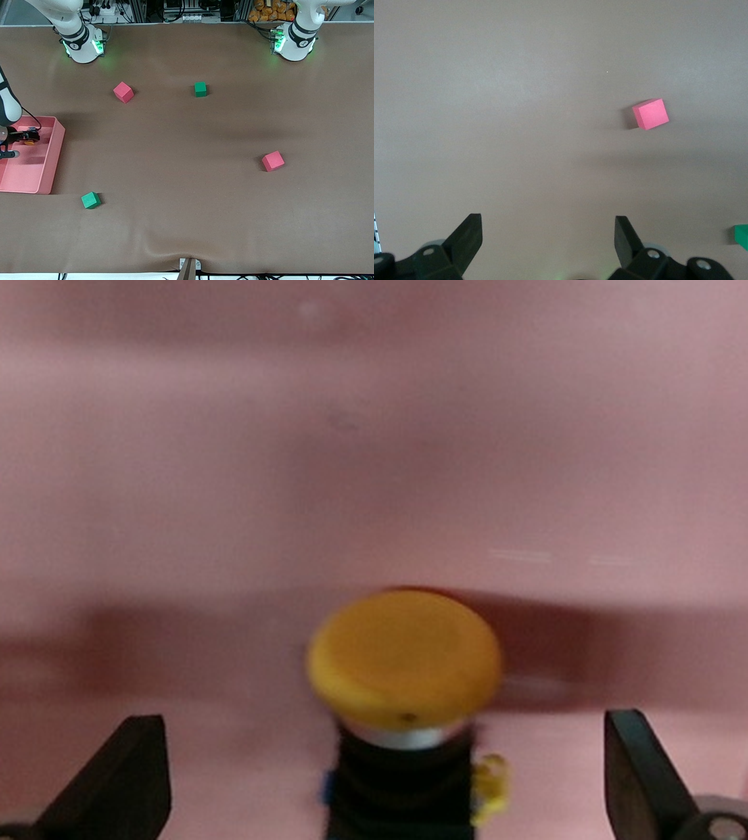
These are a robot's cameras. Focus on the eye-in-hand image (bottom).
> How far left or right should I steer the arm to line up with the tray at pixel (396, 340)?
right: 0.3 centimeters
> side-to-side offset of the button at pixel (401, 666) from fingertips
right: 0.4 centimeters
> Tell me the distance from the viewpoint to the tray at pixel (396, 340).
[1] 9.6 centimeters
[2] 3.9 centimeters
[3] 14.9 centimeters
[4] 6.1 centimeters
[3]
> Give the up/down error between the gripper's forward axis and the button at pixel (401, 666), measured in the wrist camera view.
up: 1.8 centimeters
